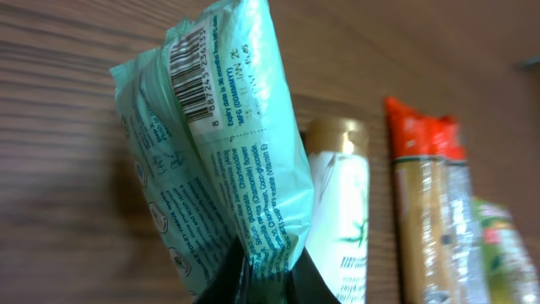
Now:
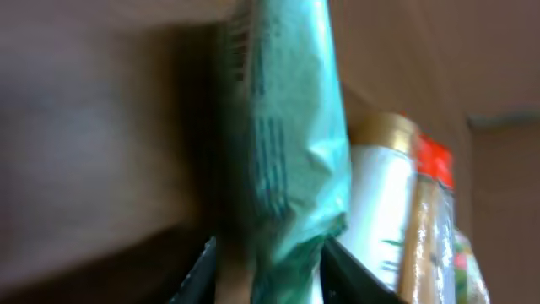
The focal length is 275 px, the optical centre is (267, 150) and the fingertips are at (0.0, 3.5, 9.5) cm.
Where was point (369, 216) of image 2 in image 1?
[322, 221]
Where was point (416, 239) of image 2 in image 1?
[420, 225]
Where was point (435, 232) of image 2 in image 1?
[445, 212]
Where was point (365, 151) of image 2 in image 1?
[317, 160]
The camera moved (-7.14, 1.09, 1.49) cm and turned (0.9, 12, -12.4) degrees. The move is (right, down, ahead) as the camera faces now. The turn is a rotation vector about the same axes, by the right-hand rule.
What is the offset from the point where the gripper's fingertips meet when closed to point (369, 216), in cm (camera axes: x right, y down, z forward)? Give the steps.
Same point in image 1: (322, 221)
Lens distortion: small
Corrected for the turn = (322, 221) rotated by (-0.9, -12, 12.4) degrees = (247, 228)
Disparity in x = 247 - 369 = -122 px
Pixels from centre = 247 - 267 = -20 px
Depth = (focal length * move right - pixels from centre * move ahead) / disparity = (275 * (-7.14) - (-20) * 1.49) / (-122) = (-1963.5 - (-29.8)) / (-122) = -1933.7 / (-122) = 15.8 cm
Right of the camera = (x - centre x) * depth / focal length = (369 - 267) * 15.8 / 275 = 5.9 cm
Down from the camera = (y - centre y) * depth / focal length = (216 - 150) * 15.8 / 275 = 3.8 cm
From the fingertips = (right, down, depth) - fingertips = (5.9, 3.8, 15.8) - (0.0, 3.5, 9.5) = (5.9, 0.3, 6.3) cm
If I closed now, would that point be between the fingertips? no
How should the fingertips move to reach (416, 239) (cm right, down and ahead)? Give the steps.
Same point in image 1: (420, 225)
Lens distortion: small
Corrected for the turn = (420, 225) rotated by (-0.9, -12, 12.4) degrees = (335, 246)
Disparity in x = 335 - 416 = -81 px
Pixels from centre = 335 - 267 = 68 px
Depth = (focal length * move right - pixels from centre * move ahead) / disparity = (275 * (-7.14) - 68 * 1.49) / (-81) = (-1963.5 - 101.32) / (-81) = -2064.82 / (-81) = 25.5 cm
Right of the camera ≈ 14.0 cm
Down from the camera ≈ 8.3 cm
From the fingertips = (right, down, depth) - fingertips = (14.0, 8.3, 25.5) - (0.0, 3.5, 9.5) = (14.0, 4.8, 16.0) cm
If I closed now, would that point be between the fingertips? no
